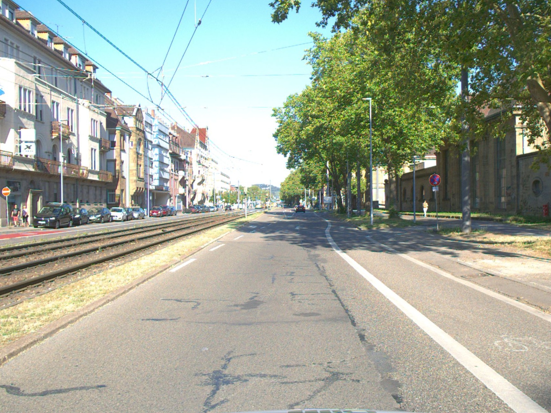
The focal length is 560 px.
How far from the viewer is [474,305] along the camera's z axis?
871 cm

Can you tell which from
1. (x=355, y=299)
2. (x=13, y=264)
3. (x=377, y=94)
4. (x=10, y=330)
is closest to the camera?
(x=10, y=330)

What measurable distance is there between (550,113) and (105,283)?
13320 millimetres

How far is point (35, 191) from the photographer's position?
166ft

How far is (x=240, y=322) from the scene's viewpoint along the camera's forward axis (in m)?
7.33

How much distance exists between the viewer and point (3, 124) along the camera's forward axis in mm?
45347

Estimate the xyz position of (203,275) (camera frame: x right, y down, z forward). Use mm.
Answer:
(-1571, 1432, 12222)

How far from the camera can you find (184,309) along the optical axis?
8.26 metres

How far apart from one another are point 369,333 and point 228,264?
8.02 meters

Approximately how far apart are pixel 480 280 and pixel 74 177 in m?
53.7

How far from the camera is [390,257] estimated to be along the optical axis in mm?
17180

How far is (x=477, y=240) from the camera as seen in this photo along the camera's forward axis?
2231 cm

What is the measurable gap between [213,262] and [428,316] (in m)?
8.14

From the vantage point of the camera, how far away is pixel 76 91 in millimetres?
62051

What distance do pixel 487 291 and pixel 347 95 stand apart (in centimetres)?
3694

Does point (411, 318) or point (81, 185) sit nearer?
point (411, 318)

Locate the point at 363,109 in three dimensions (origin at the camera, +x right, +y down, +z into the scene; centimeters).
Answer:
(670, -700, 4196)

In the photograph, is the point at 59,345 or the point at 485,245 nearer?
the point at 59,345

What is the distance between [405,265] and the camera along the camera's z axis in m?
15.0

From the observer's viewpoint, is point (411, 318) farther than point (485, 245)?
No

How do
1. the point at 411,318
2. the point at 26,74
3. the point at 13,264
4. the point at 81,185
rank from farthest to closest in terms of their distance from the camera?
the point at 81,185, the point at 26,74, the point at 13,264, the point at 411,318

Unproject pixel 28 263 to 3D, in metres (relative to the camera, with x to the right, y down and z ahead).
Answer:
(-7.04, 1.55, 16.29)

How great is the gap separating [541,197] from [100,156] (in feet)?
169
